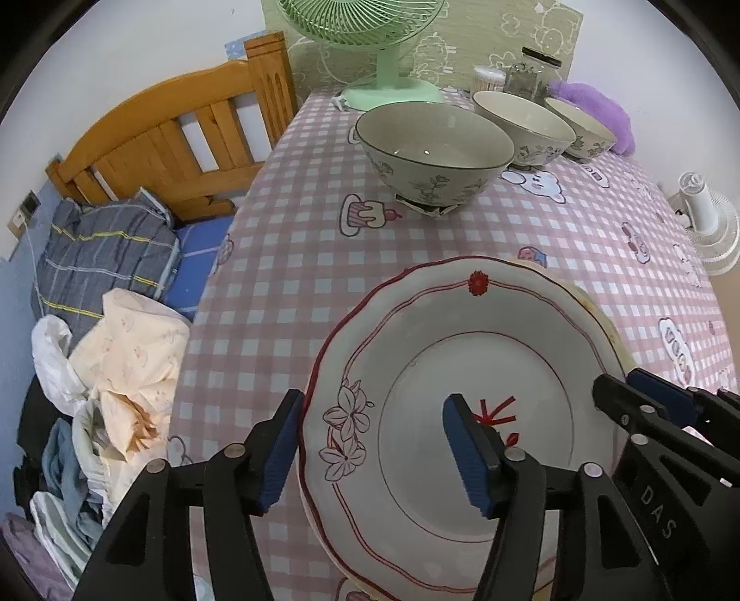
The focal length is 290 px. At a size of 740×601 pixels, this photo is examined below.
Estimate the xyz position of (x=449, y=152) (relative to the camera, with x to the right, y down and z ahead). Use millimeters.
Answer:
(70, -156, 220)

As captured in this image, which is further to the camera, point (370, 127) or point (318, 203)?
point (318, 203)

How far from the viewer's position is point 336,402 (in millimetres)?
110

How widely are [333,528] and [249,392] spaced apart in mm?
107

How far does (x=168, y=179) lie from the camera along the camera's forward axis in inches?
22.11

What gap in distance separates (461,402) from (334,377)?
1.98 inches

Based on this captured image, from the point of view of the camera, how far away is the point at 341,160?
272mm

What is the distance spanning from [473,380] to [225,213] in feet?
2.70

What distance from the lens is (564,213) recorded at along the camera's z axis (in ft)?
0.78

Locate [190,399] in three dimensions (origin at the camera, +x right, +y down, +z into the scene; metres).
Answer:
(-0.128, 0.053, 0.165)

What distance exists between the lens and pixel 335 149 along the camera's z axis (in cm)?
28.4

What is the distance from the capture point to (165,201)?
628 mm

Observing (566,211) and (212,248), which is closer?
(566,211)

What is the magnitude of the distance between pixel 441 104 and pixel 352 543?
0.32 m

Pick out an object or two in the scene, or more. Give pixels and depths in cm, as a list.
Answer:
- green fan (393, 88): 33.8 cm
- pink checked table (296, 241): 22.0 cm

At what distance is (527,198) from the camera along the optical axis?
0.24 meters

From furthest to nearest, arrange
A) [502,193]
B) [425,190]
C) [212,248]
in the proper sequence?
[212,248] → [502,193] → [425,190]

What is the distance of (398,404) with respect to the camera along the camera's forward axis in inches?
5.14
